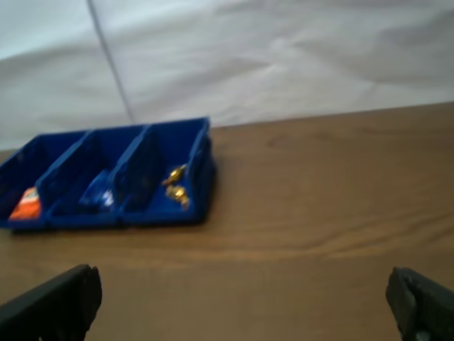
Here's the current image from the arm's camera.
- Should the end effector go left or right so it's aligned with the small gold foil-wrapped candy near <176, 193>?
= left
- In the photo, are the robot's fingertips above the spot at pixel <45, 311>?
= yes
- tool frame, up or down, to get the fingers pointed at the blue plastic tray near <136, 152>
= down
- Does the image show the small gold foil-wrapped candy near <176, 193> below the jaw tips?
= no
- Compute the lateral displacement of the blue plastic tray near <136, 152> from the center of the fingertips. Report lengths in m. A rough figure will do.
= left 0.16
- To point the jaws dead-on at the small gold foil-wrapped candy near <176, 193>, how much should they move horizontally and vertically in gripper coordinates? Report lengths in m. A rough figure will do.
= left 0.11; down 0.16
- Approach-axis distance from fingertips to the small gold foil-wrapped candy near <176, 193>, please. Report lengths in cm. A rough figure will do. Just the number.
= 30
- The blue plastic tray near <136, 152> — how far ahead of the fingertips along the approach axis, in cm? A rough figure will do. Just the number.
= 31
